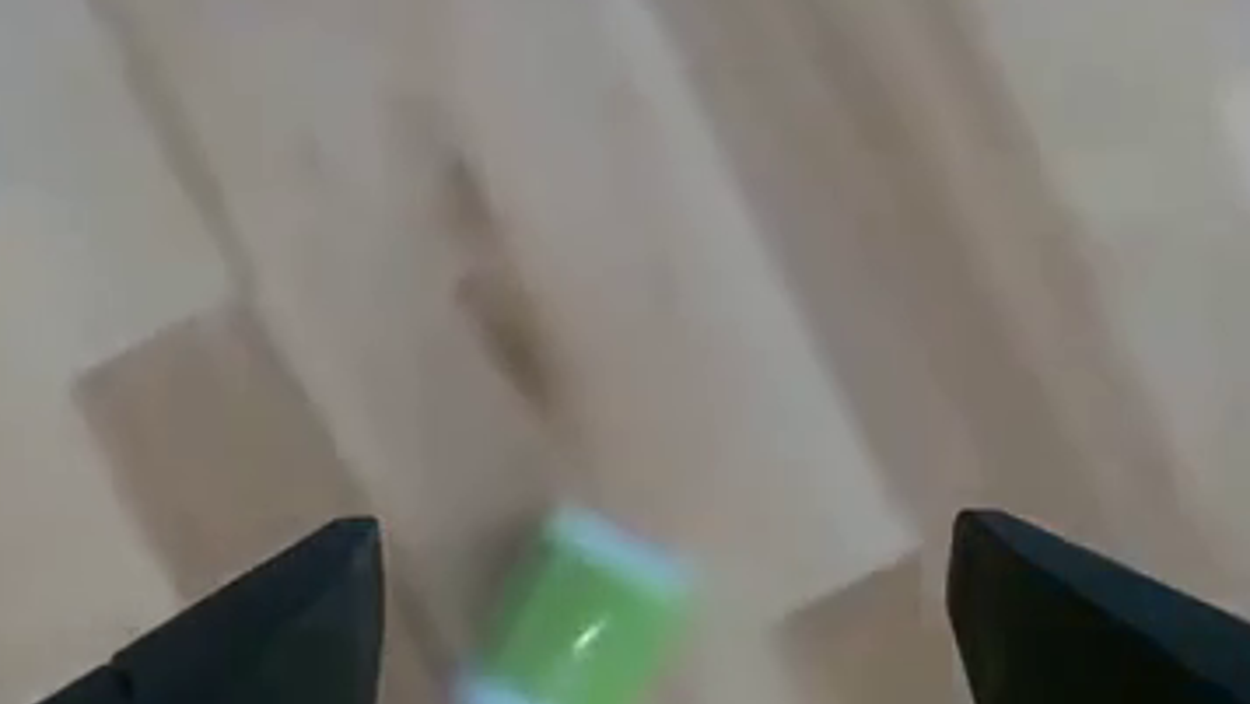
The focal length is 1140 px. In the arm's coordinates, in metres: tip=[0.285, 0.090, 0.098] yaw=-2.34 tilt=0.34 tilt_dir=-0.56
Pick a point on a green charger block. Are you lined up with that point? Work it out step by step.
Green charger block: pixel (596, 604)
Spot straight below the gripper: (682, 448)
Offset right in the image ≈ -0.015 m
Offset up in the image ≈ -0.022 m
Image right, in the arm's axes = (cos(yaw), sin(yaw)) = (cos(-2.34), sin(-2.34)) = (-0.696, -0.718)
Image up, in the arm's axes = (-sin(yaw), cos(yaw)) = (0.718, -0.696)
Move = offset right × image right + offset up × image up = -0.015 × (-0.696, -0.718) + (-0.022) × (0.718, -0.696) = (-0.005, 0.026) m
New position = tip + move = (0.285, 0.090) + (-0.005, 0.026) = (0.280, 0.116) m
Distance to move = √((-0.005)² + 0.026²) = 0.026 m
Lined up (within 0.02 m)? 0.026 ≥ 0.02, so no
